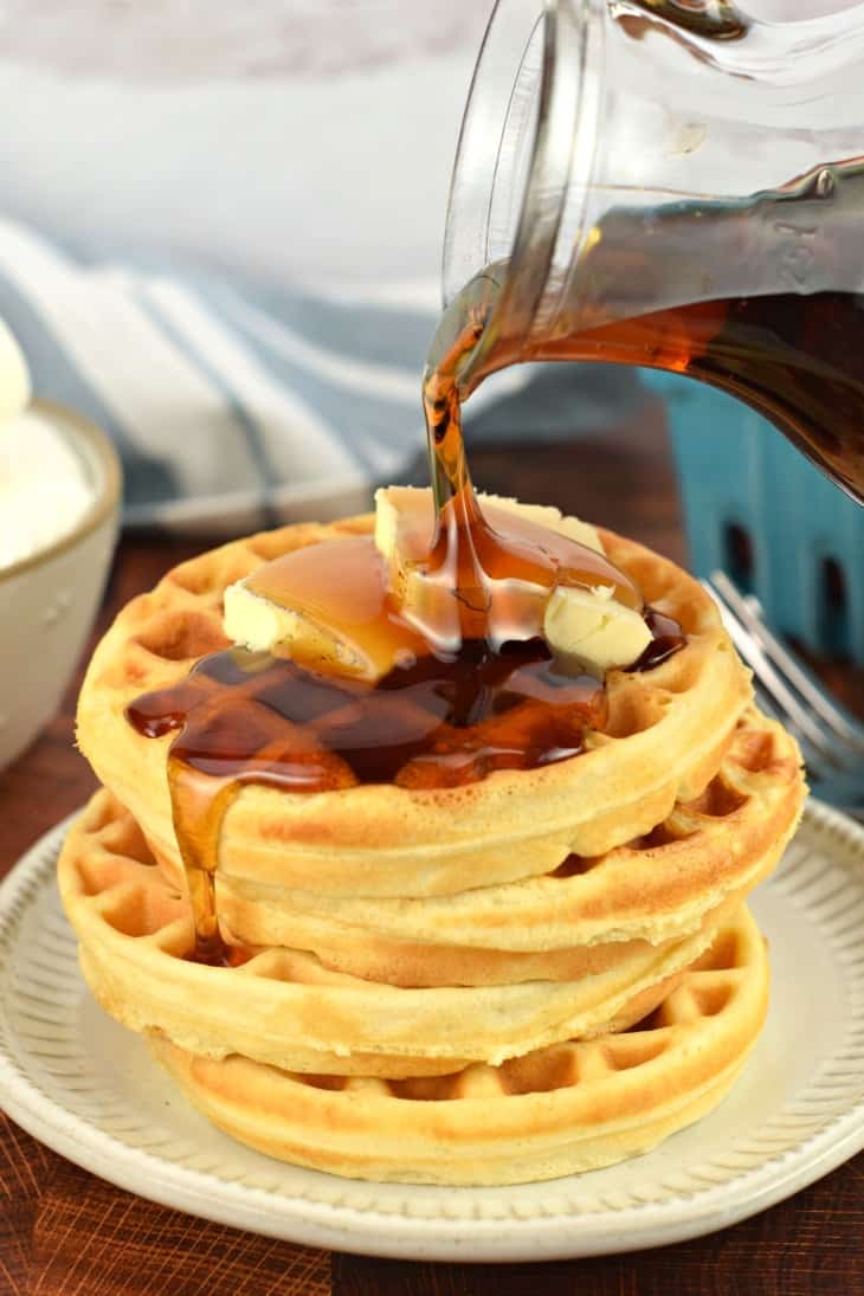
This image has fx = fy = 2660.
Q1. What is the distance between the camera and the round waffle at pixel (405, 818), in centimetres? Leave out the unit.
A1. 40.5

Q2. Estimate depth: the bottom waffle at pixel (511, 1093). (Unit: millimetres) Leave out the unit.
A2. 426

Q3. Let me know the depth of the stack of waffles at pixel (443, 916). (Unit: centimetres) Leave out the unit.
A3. 41.0

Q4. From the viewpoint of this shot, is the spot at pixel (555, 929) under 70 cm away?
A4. Yep.

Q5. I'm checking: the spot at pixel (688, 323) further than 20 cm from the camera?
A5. Yep.

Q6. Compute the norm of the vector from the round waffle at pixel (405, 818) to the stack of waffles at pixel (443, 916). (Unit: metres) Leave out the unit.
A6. 0.017

